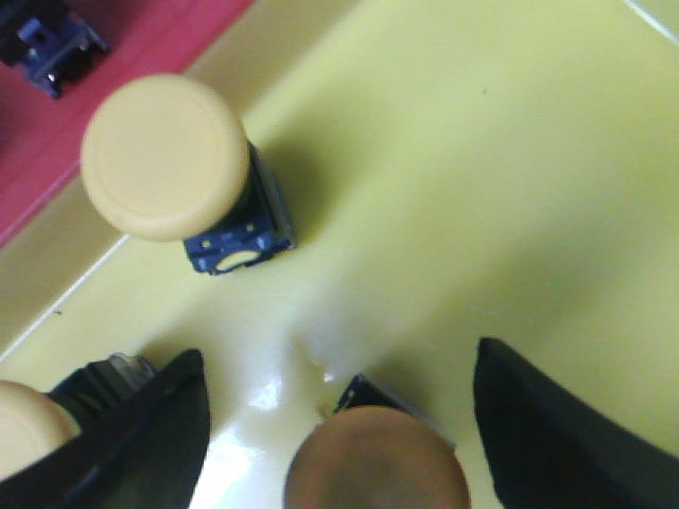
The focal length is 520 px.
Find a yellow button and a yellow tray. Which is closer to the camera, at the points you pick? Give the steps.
Yellow button: pixel (166, 161), depth ≈ 12.0 cm
Yellow tray: pixel (472, 154), depth ≈ 19.0 cm
Comparison: 12.0 < 19.0
Closer to the camera: yellow button
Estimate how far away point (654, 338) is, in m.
0.17
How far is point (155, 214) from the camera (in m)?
0.12
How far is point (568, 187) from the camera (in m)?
0.18
